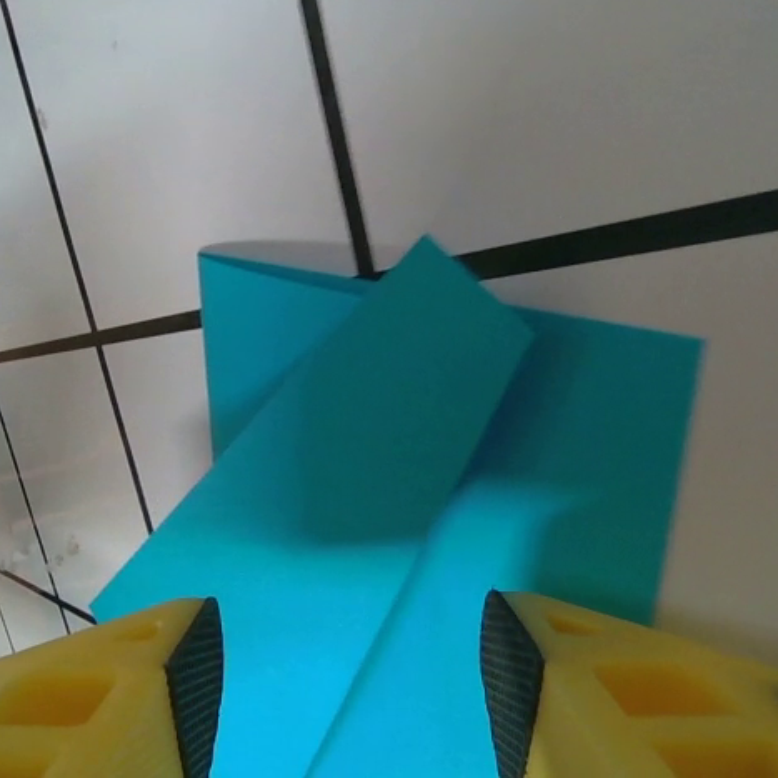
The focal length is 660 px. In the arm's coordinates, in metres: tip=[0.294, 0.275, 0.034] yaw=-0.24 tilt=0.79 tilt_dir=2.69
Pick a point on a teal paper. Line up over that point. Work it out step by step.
Teal paper: pixel (302, 528)
Where the gripper would land: (443, 565)
Gap right in the picture: about -0.014 m
Gap up in the picture: about 0.010 m
Picture right, in the arm's axes = (cos(yaw), sin(yaw)) = (cos(-0.24), sin(-0.24)) = (0.971, -0.238)
Picture up, in the arm's axes = (-sin(yaw), cos(yaw)) = (0.238, 0.971)
Move = gap right * picture right + gap up * picture up = -0.014 * (0.971, -0.238) + 0.010 * (0.238, 0.971) = (-0.011, 0.013) m
New position = tip + move = (0.294, 0.275) + (-0.011, 0.013) = (0.283, 0.288) m
Distance to move = sqrt((-0.011)^2 + 0.013^2) = 0.017 m
Lined up before the move (within 0.02 m)? 0.017 < 0.02, so yes
